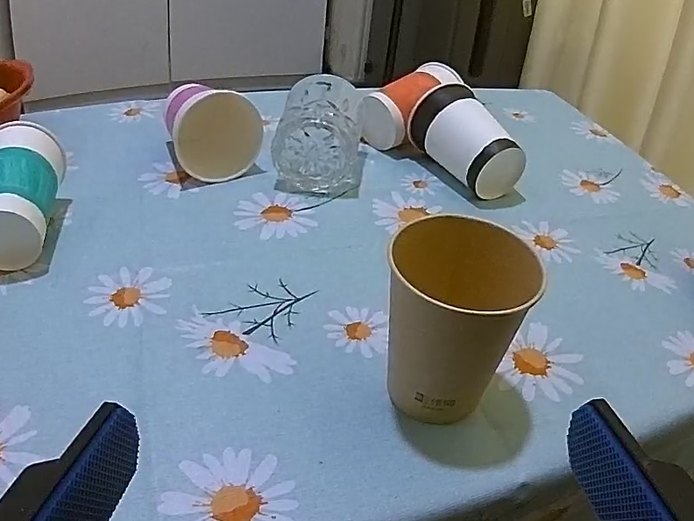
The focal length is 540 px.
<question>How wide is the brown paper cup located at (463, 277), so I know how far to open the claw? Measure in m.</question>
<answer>0.056 meters.</answer>
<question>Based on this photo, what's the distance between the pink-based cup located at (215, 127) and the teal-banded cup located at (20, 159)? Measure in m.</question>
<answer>0.153 meters.</answer>
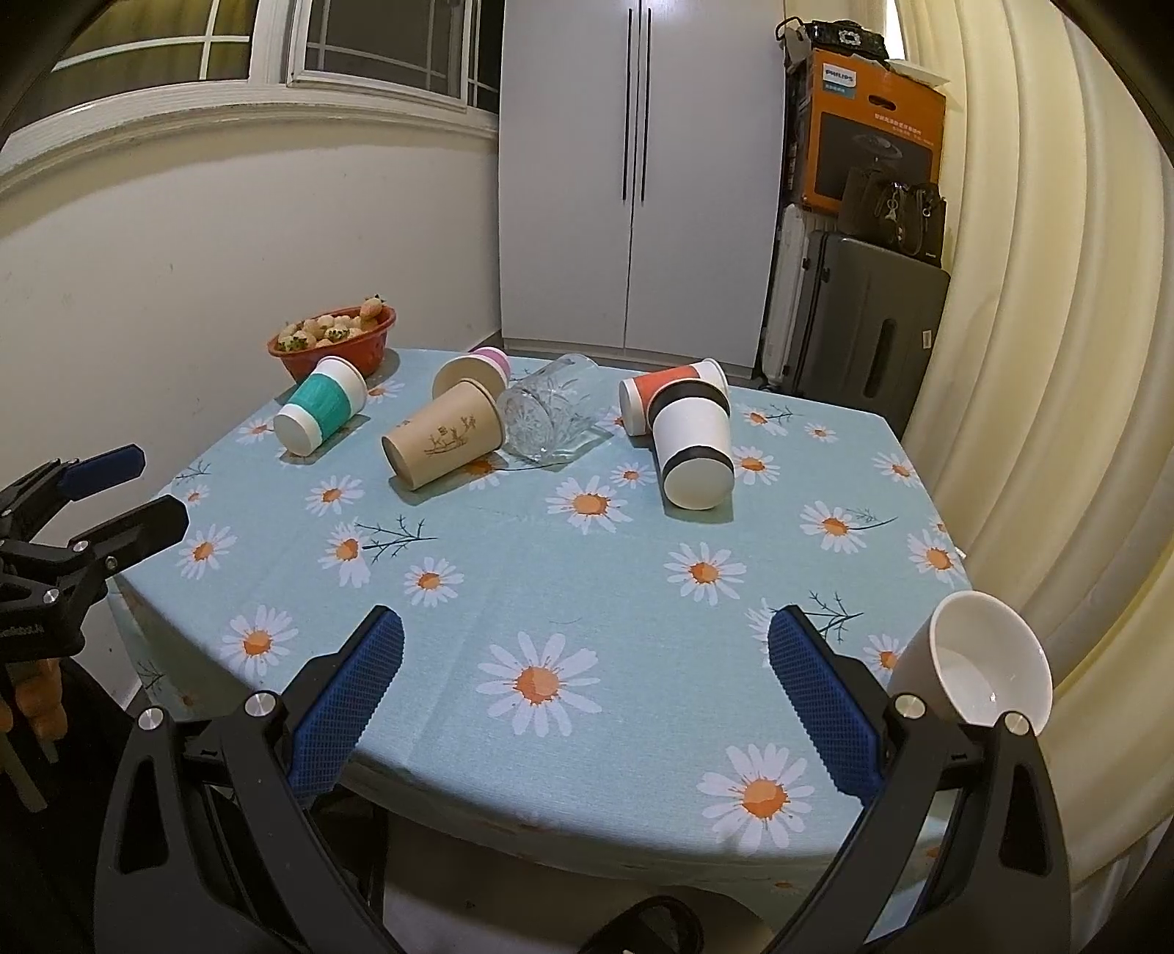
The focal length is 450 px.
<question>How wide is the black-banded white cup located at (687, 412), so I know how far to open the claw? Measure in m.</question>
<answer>0.058 meters.</answer>
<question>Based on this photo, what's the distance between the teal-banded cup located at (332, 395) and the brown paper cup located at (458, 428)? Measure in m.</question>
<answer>0.165 meters.</answer>
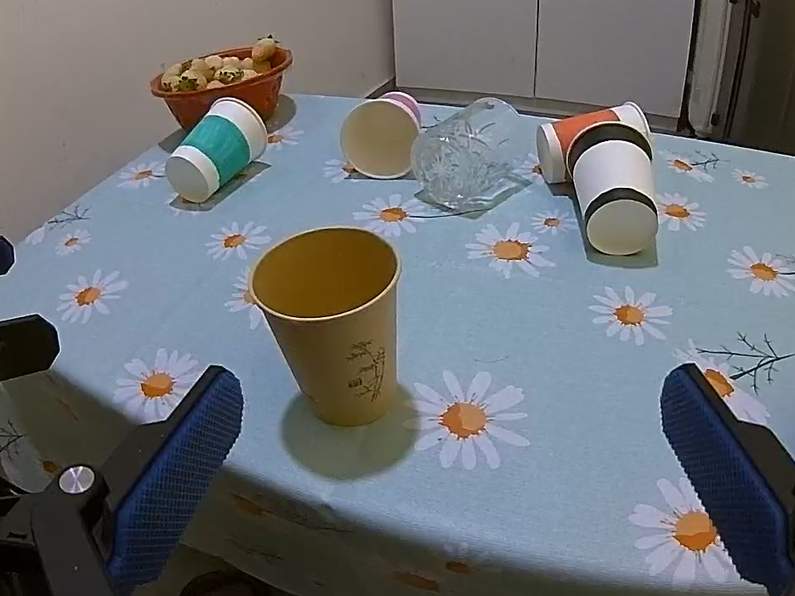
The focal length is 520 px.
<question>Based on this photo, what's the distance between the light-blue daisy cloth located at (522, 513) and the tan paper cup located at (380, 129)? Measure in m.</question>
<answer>0.347 meters.</answer>
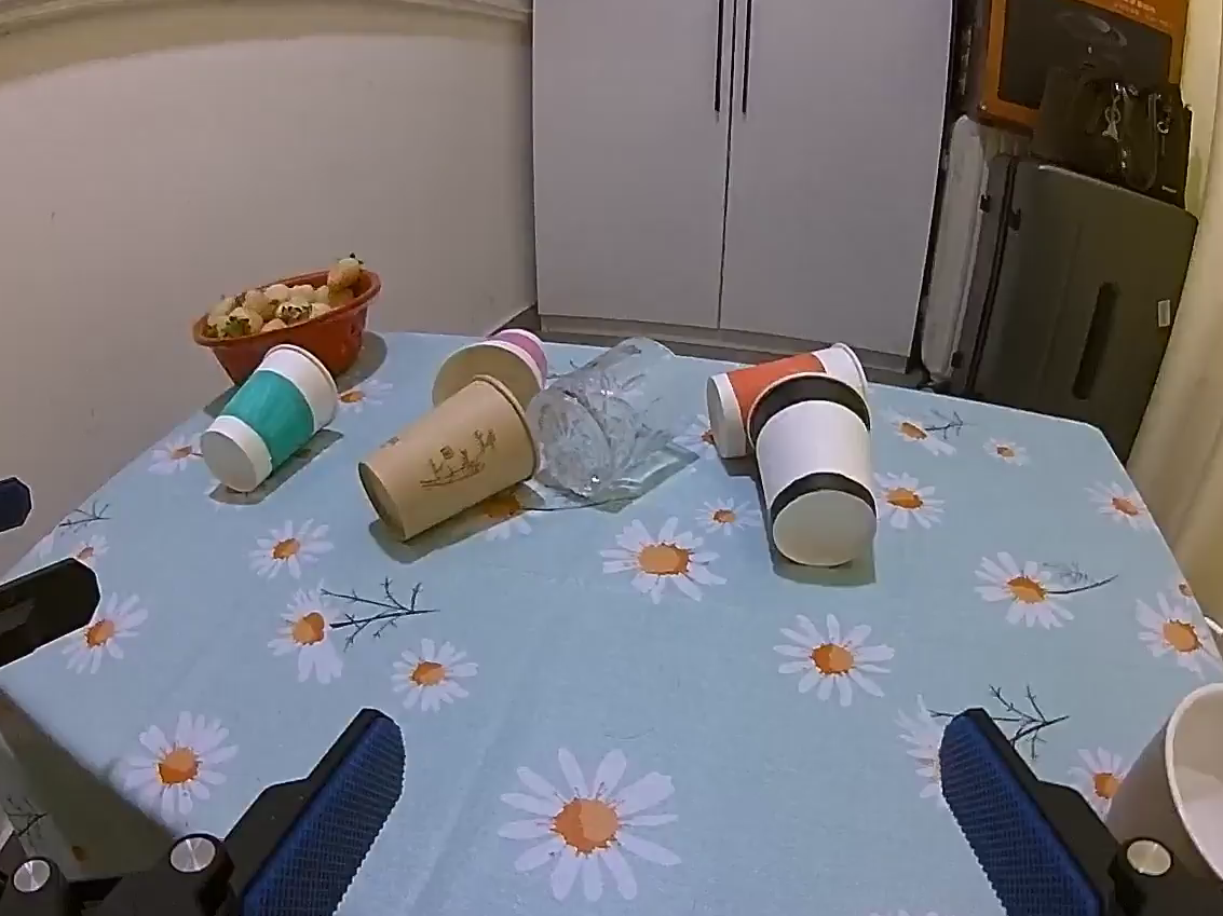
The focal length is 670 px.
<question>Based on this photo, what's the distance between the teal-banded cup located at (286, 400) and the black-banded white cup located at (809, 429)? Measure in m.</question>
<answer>0.338 meters.</answer>
